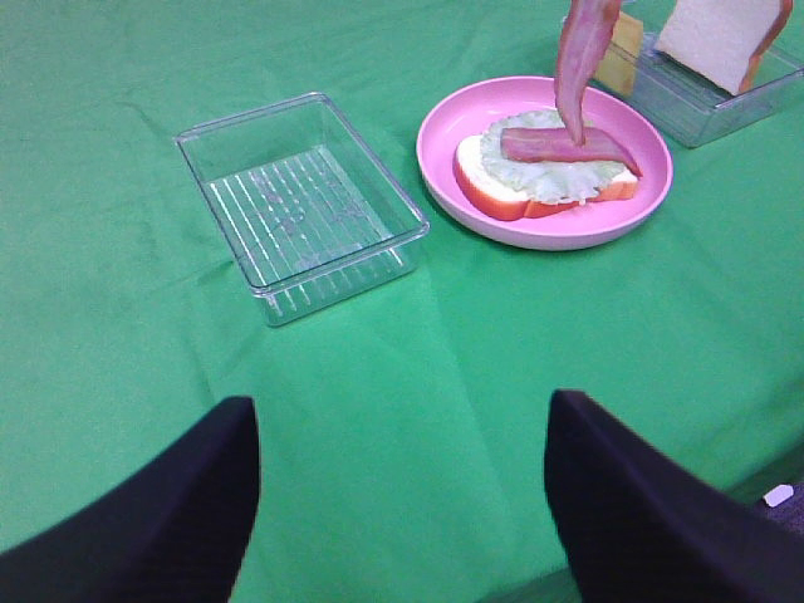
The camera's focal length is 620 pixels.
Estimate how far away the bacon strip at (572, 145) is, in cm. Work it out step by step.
True size ≈ 11.1 cm
Endpoints: (500, 137), (630, 153)
Size in pixels = √((630 - 500)² + (153 - 137)²) = 131 px
Depth = focal length × true size / size in pixels = 620 × 11.1 / 131 = 52.5 cm
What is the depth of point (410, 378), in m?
0.413
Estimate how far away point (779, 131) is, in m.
0.592
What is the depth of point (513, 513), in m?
0.358
